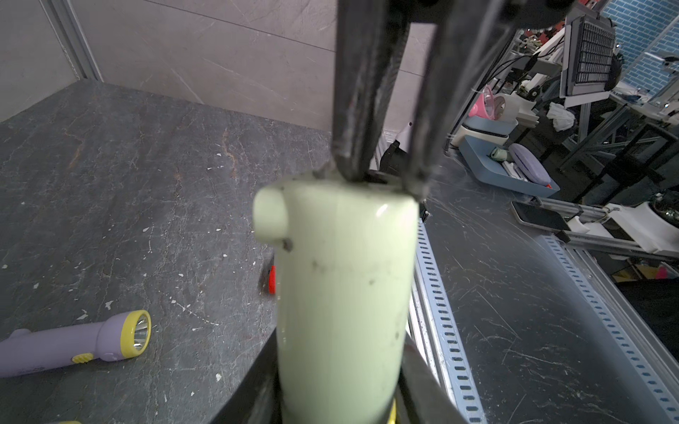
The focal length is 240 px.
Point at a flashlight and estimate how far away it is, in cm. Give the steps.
Pixel: (111, 340)
Endpoints: (71, 326), (77, 363)
Size in the image = √((77 − 71)² + (363 − 326)²) = 37 px
Physical size ≈ 3.9 cm
Distance from the camera = focal length × physical size ÷ size in the image = 240 × 3.9 ÷ 37 = 25.3 cm
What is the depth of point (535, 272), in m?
0.517
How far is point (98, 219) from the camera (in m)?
0.374
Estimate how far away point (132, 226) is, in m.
0.379
